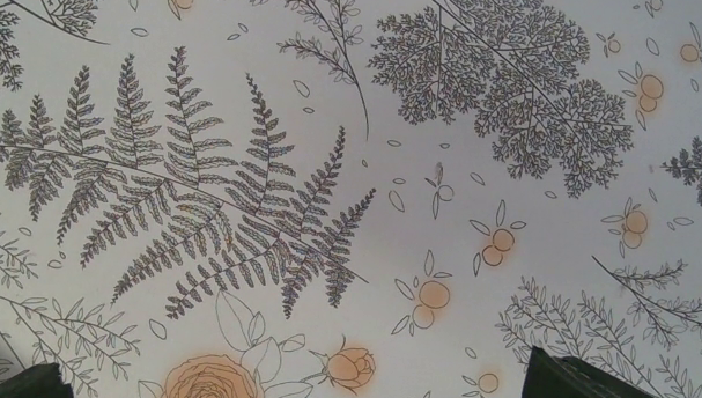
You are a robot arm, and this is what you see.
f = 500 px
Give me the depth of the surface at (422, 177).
About 20.8 cm.
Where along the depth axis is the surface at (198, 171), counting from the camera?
19.0 cm from the camera.
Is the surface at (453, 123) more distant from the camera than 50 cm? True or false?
False.
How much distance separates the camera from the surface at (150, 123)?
The surface at (150, 123) sits about 18.7 cm away.
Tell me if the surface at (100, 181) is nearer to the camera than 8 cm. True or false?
False.
